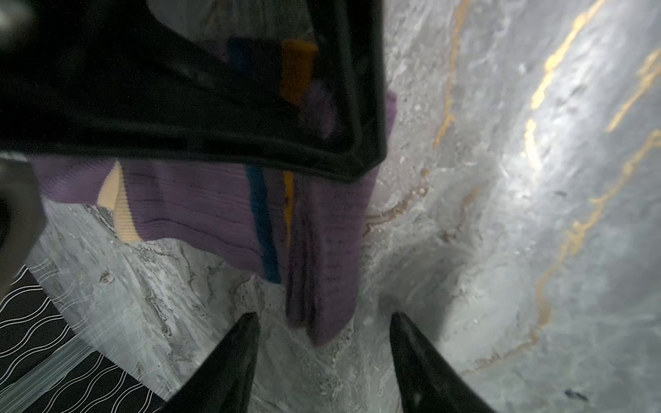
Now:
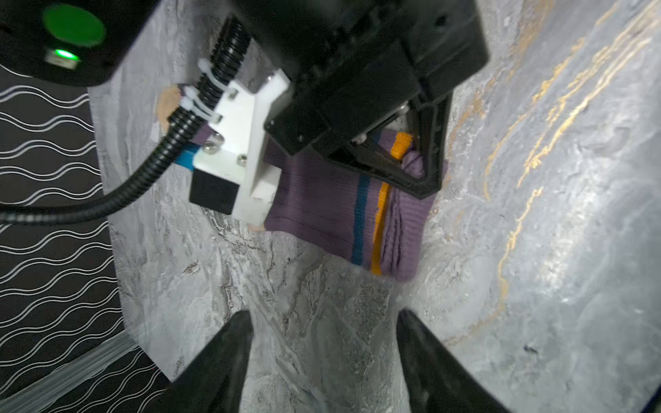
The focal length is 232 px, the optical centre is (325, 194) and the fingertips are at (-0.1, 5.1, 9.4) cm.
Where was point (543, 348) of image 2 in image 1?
[598, 394]
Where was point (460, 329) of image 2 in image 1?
[461, 362]
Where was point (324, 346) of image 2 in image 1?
[280, 365]
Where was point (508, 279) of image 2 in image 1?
[554, 302]
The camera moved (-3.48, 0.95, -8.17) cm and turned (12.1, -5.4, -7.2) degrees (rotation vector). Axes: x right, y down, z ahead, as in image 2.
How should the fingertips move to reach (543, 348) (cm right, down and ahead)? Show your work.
In image 1: (598, 394)
Lens distortion: small
Without the rotation = (598, 394) rotated by (-12.1, 5.4, 7.2) degrees = (713, 602)
Disparity in y = 602 - 348 = 254 px
Pixels from centre = 602 - 194 = 408 px
Depth = (focal length × move down - pixels from centre × move ahead) / disparity = (232 × 0.95 - 408 × (-8.17)) / 254 = (220.4 - (-3333.36)) / 254 = 3553.76 / 254 = 14.0 cm
Right of the camera ≈ 13.1 cm
Down from the camera ≈ 8.7 cm
From the fingertips = (right, down, depth) - fingertips = (13.1, 8.7, 14.0) - (-0.1, 5.1, 9.4) = (13.2, 3.6, 4.6) cm
Between the fingers? no
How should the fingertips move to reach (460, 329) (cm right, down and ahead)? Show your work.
In image 1: (461, 362)
Lens distortion: small
Without the rotation = (461, 362) rotated by (-12.1, 5.4, 7.2) degrees = (496, 493)
Disparity in y = 493 - 329 = 164 px
Pixels from centre = 493 - 194 = 299 px
Depth = (focal length × move down - pixels from centre × move ahead) / disparity = (232 × 0.95 - 299 × (-8.17)) / 164 = (220.4 - (-2442.83)) / 164 = 2663.23 / 164 = 16.2 cm
Right of the camera ≈ 9.4 cm
Down from the camera ≈ 8.8 cm
From the fingertips = (right, down, depth) - fingertips = (9.4, 8.8, 16.2) - (-0.1, 5.1, 9.4) = (9.5, 3.7, 6.8) cm
Between the fingers? no
